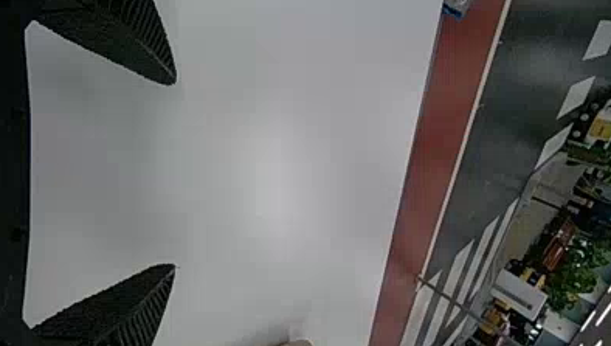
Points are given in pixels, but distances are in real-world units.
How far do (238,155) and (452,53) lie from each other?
2254 mm

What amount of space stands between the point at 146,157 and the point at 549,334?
38.853 feet

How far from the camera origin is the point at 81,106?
18.4 cm

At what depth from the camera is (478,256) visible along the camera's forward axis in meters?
5.25

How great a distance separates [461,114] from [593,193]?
8.08 meters

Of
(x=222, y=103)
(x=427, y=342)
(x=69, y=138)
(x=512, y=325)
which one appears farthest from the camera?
(x=512, y=325)

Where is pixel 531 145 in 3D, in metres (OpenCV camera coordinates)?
(3.262, -0.404, 4.757)

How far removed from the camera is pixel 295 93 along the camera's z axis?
284 mm

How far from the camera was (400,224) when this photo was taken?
2656 millimetres

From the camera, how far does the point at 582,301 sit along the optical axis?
8915 millimetres

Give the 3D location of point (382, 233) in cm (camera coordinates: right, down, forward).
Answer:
(11.7, 9.2, 51.1)

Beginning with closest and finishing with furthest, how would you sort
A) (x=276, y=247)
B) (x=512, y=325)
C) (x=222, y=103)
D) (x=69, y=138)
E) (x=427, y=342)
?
(x=69, y=138) < (x=222, y=103) < (x=276, y=247) < (x=427, y=342) < (x=512, y=325)

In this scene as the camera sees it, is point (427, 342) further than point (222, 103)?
Yes

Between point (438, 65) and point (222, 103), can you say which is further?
point (438, 65)

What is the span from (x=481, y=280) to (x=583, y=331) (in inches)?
204.31

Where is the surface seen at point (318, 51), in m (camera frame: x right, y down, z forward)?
(0.011, -0.102, 0.282)

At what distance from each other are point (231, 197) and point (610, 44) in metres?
8.40

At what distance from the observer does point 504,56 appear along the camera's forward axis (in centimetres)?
277.0

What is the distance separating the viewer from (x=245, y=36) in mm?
233

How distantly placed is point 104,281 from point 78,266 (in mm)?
24

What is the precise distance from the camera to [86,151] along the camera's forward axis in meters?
0.19

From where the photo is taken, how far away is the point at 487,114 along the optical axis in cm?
301.4
